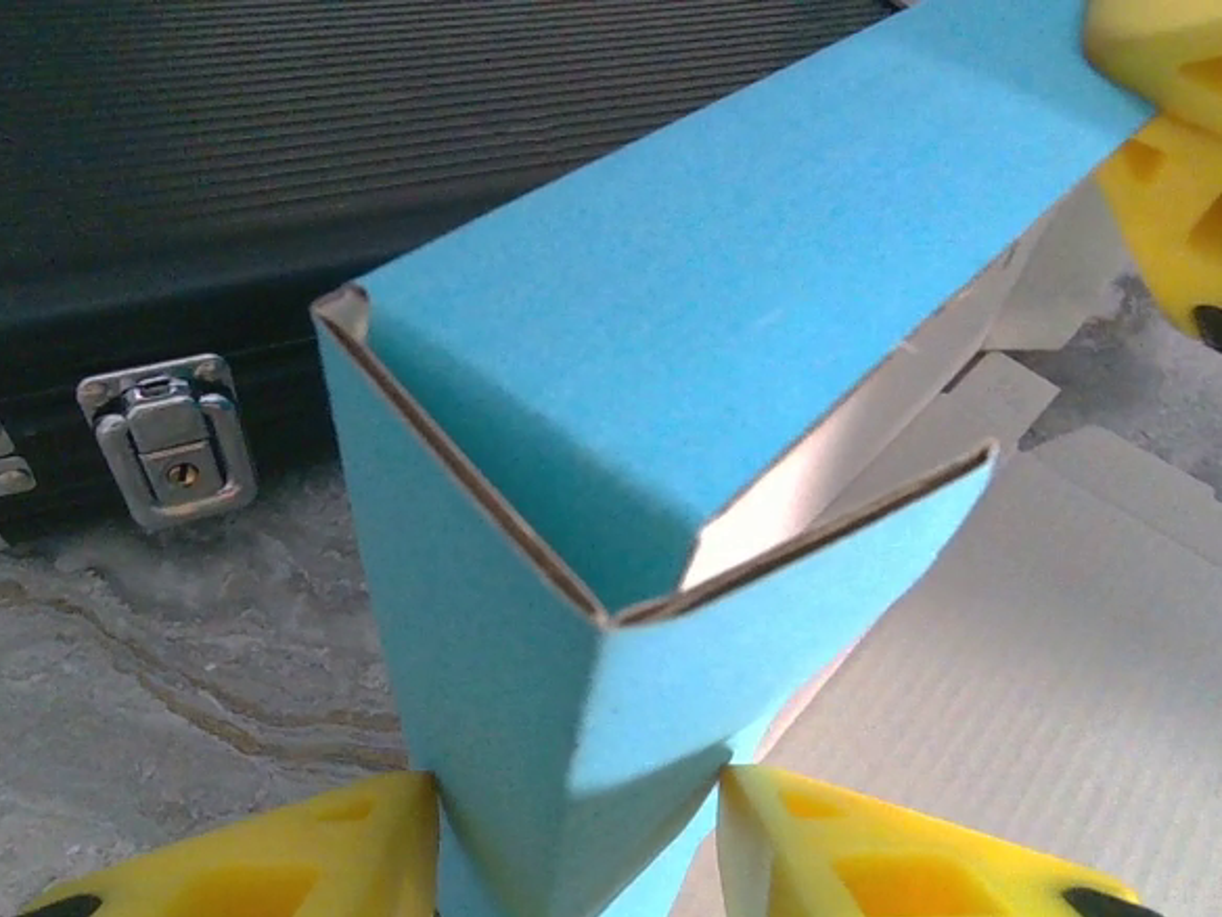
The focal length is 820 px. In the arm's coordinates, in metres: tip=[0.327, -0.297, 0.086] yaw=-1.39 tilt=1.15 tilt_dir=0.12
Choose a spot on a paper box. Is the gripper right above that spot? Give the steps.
Paper box: pixel (679, 356)
Where the gripper would land: (574, 812)
Offset right in the image ≈ -0.001 m
Offset up in the image ≈ 0.008 m
Image right, in the arm's axes = (cos(yaw), sin(yaw)) = (cos(-1.39), sin(-1.39)) = (0.180, -0.984)
Image up, in the arm's axes = (-sin(yaw), cos(yaw)) = (0.984, 0.180)
Move = offset right × image right + offset up × image up = -0.001 × (0.180, -0.984) + 0.008 × (0.984, 0.180) = (0.008, 0.002) m
Target = tip + move = (0.327, -0.297) + (0.008, 0.002) = (0.335, -0.295) m
Length of the move = √(0.008² + 0.002²) = 0.008 m
Lined up (within 0.02 m)? 0.008 < 0.02, so yes
